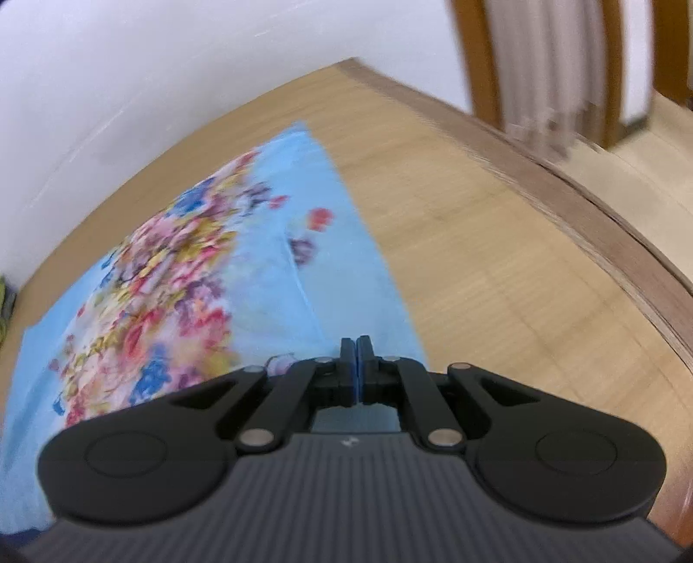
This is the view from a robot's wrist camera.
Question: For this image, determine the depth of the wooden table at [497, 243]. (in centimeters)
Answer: I'd say 17.0 centimeters.

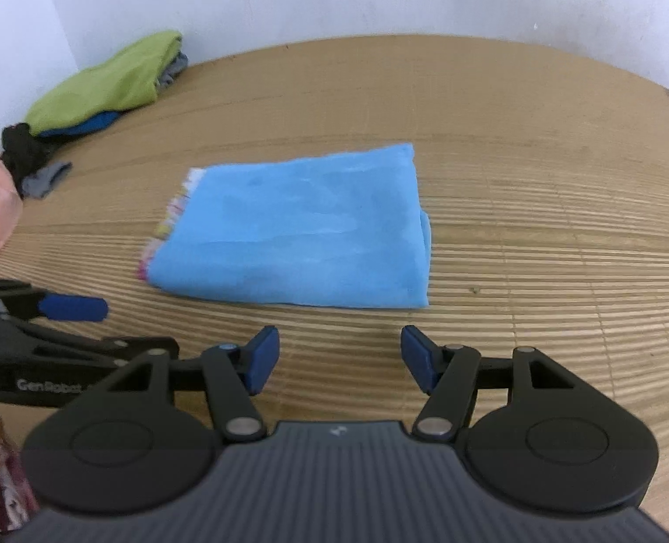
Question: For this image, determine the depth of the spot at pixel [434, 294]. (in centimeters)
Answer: I'd say 17.6 centimeters.

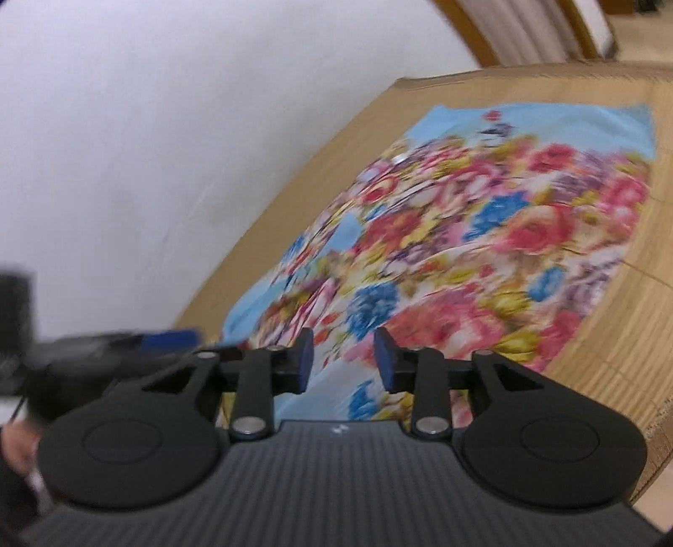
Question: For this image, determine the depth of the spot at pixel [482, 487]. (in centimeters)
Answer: I'd say 4.2 centimeters.

